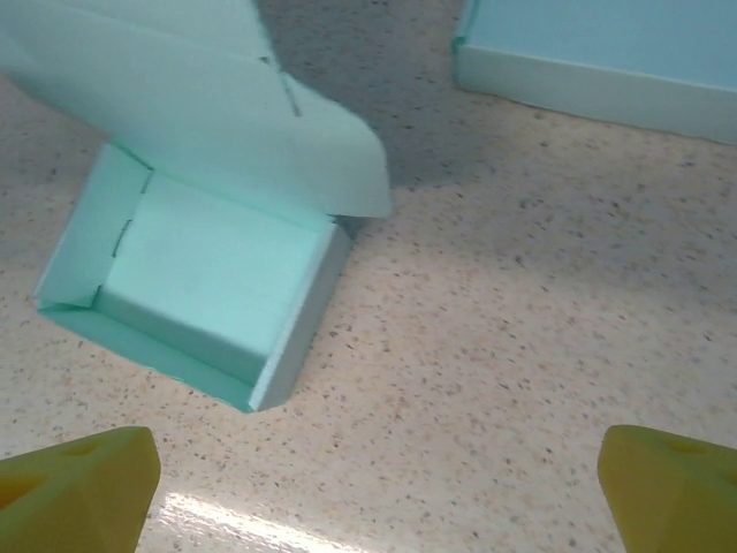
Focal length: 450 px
How far away from the viewer does point x=71, y=146 sit (centimeters)? Answer in a sentence.
=> I'd estimate 31.3 cm.
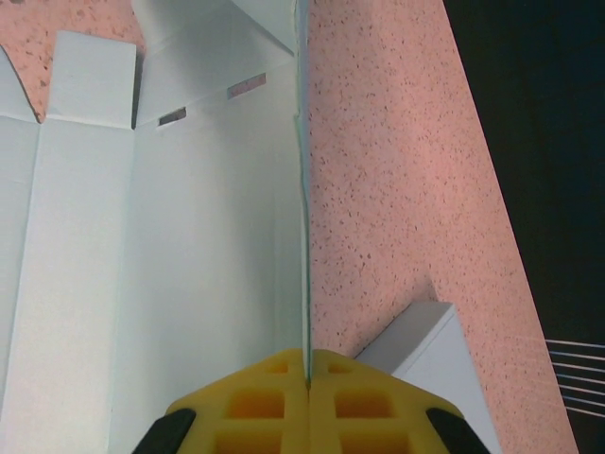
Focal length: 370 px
How far away from the viewer does point x=117, y=213 sit (centimeters)? Answer in a sentence.
=> I'd estimate 17.7 cm.
